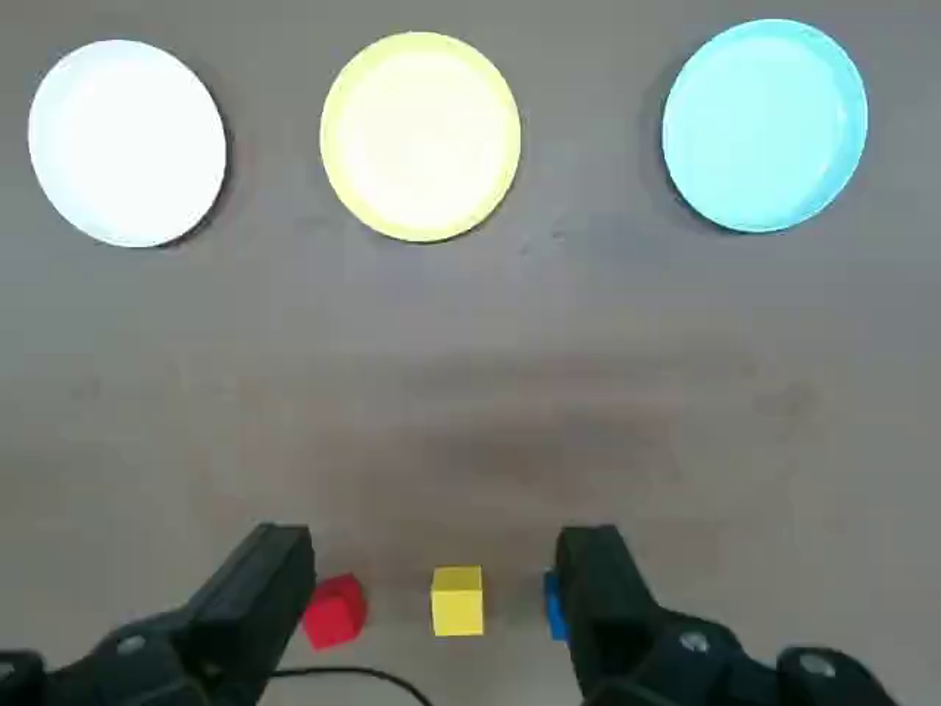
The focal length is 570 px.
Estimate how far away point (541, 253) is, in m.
0.553
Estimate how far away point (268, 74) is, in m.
0.529
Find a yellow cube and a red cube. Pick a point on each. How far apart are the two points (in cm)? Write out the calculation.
Yellow cube: at (458, 600), depth ≈ 55.6 cm
Red cube: at (335, 609), depth ≈ 55.6 cm
Difference in the image plane ≈ 12.0 cm
Depth difference = 55.6 - 55.6 = 0.0 cm
Distance = √(difference in the image plane² + depth difference²) = √(12.0² + 0.0²) = 12.0 cm
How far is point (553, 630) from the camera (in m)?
0.568
